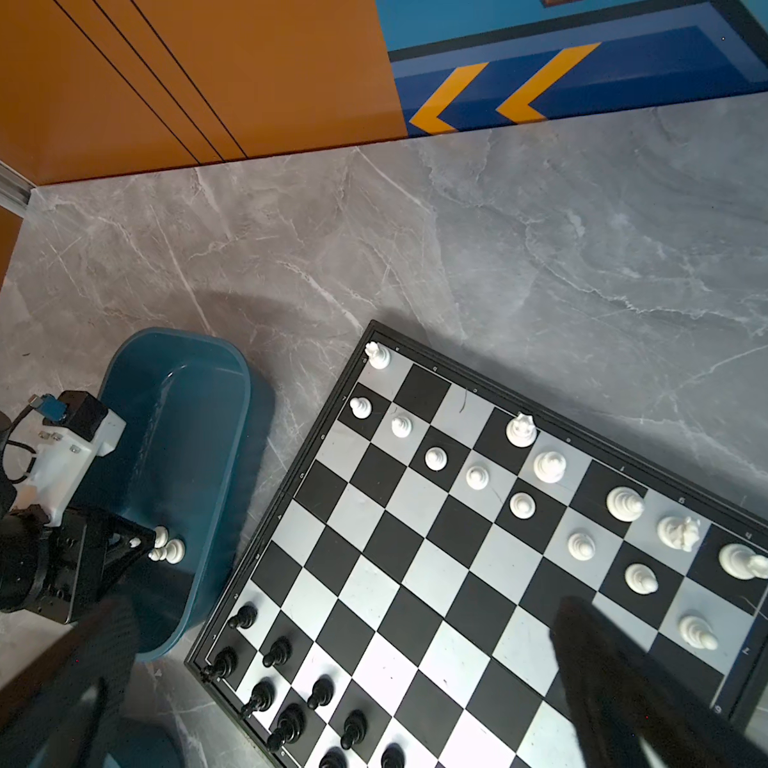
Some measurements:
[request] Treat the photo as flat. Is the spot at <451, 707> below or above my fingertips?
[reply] below
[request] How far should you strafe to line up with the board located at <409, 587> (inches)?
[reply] right by 2.1in
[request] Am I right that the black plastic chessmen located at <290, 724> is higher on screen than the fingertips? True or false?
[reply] false
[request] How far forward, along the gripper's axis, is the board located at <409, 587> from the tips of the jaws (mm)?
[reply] 153mm
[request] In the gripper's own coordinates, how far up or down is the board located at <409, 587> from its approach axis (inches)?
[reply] down by 7.4in
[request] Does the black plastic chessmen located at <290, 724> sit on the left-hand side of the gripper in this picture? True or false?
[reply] true
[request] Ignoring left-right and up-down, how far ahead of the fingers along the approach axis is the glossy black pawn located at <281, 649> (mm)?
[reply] 145mm
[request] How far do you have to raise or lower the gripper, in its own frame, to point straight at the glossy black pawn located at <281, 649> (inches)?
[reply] down by 9.4in
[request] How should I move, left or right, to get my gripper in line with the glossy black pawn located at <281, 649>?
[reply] left
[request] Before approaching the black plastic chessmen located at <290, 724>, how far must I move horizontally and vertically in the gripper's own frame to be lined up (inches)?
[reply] left by 1.4in, down by 10.6in
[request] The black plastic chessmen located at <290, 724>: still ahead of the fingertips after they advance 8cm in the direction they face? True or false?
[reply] true
